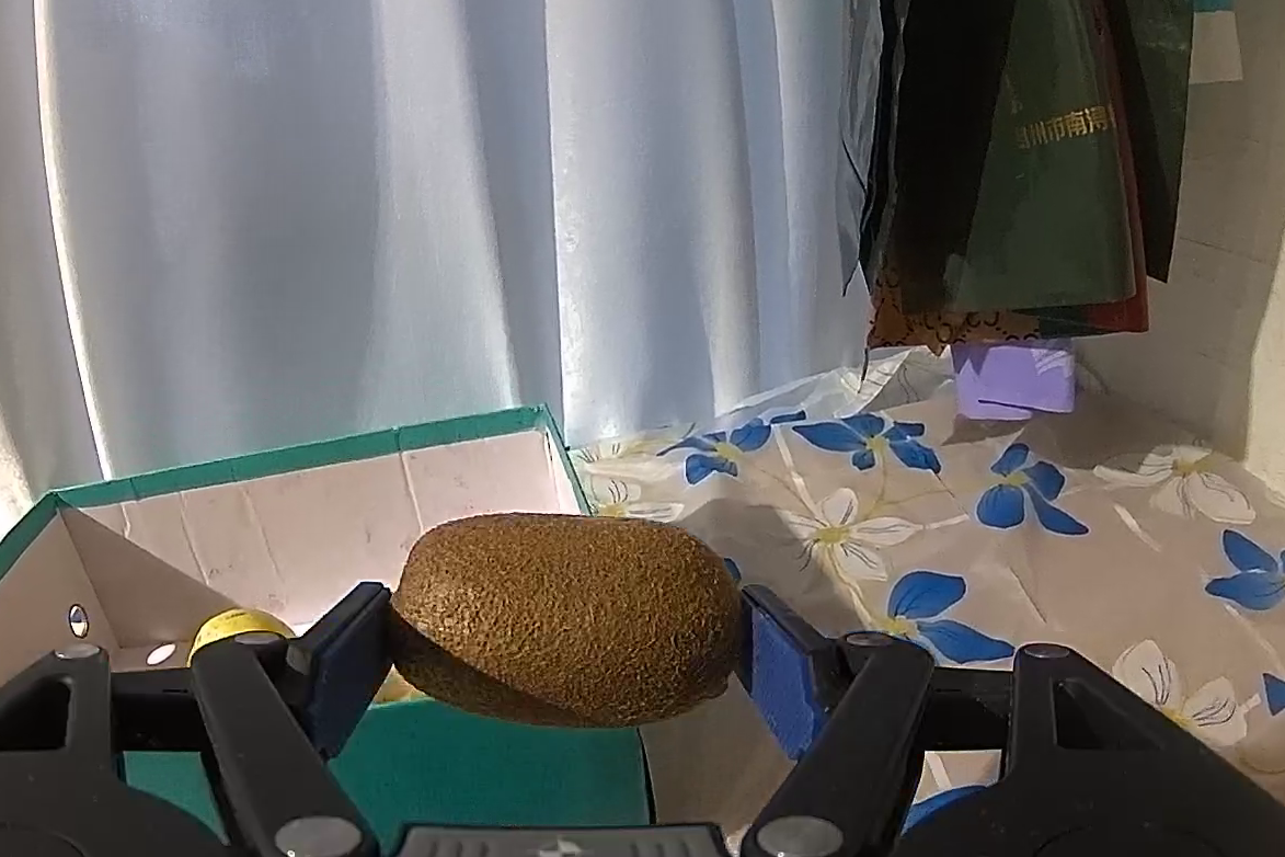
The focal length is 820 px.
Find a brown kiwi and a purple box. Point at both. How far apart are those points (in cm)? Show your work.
Brown kiwi: at (566, 621), depth: about 11.6 cm
Purple box: at (1016, 377), depth: about 40.8 cm
Gap in the image plane: about 25.9 cm
Depth gap = 40.8 - 11.6 = 29.2 cm
Total distance = sqrt(gap in the image plane^2 + depth gap^2) = sqrt(25.9^2 + 29.2^2) = 39.0 cm
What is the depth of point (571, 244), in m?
0.555
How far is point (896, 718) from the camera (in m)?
0.074
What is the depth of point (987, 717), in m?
0.079
